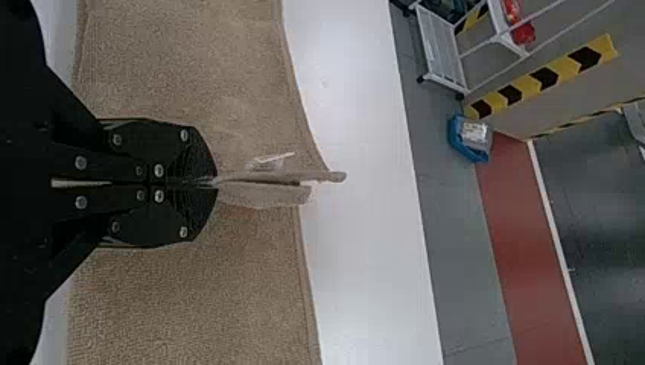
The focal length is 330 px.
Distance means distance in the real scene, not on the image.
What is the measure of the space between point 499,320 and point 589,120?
340.6 cm

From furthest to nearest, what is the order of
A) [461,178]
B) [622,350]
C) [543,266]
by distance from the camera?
[622,350]
[543,266]
[461,178]

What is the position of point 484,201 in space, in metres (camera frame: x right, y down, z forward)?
(0.970, 0.126, 2.033)

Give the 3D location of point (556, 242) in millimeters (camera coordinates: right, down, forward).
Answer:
(1706, 459, 2444)

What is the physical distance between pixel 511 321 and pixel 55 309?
2141 mm

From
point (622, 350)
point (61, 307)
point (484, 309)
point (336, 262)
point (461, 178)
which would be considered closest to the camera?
point (61, 307)

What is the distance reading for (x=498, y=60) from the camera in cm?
201.5

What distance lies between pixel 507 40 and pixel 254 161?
73.05 inches

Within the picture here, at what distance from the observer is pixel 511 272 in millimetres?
1979

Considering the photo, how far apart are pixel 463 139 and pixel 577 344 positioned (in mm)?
1597

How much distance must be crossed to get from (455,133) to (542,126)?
88.7 cm

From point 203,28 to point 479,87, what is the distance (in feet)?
7.040

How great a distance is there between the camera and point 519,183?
2.379 meters

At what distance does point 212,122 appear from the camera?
0.961 feet

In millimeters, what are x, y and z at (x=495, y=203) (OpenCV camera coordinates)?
(1071, 140, 2101)

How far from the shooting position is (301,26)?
1.302 feet

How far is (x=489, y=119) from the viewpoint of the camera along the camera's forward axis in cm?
219.0

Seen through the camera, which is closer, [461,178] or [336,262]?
[336,262]

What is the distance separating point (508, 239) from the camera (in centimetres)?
206.5

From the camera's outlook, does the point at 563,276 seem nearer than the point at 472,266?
No

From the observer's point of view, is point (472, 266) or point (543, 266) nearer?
point (472, 266)

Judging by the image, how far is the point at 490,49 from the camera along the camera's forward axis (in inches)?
81.21

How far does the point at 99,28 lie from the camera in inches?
10.64
